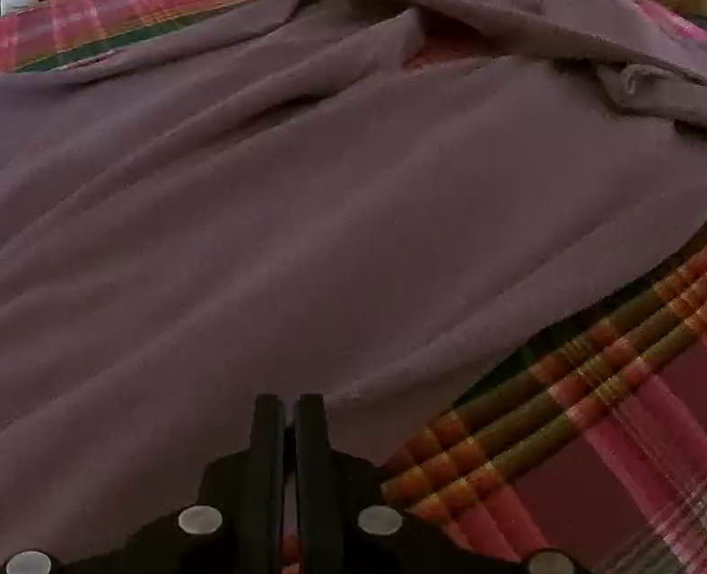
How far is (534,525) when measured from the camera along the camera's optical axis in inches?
5.82

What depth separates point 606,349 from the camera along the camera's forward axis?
0.19m

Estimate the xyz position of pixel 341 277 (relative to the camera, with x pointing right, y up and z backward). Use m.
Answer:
(-0.004, 0.003, -0.195)

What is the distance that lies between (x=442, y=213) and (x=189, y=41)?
0.22m

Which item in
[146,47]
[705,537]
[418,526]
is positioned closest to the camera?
[418,526]

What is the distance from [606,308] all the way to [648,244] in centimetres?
4.3

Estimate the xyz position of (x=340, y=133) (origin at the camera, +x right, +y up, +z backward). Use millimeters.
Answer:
(-5, 71, -250)

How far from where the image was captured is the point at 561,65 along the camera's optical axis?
0.30 m

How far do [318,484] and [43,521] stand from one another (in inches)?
3.69

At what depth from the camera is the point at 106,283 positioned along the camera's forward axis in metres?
0.19

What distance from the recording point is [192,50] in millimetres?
326

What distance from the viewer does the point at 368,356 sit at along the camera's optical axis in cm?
17.8

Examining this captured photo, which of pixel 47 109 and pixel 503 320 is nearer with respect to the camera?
pixel 503 320

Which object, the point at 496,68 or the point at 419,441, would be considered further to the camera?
the point at 496,68

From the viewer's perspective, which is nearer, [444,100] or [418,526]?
[418,526]

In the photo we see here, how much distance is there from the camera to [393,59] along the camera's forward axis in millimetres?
291

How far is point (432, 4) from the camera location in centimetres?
31.3

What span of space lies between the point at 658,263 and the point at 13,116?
1.153 ft

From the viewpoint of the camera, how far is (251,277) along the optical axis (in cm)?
19.4

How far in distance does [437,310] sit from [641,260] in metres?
0.10

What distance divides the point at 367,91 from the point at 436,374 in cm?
15.9

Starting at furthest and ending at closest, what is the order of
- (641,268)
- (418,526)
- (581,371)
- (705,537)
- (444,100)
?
1. (444,100)
2. (641,268)
3. (581,371)
4. (705,537)
5. (418,526)

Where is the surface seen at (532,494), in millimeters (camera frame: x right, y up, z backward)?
(56, -63, -155)
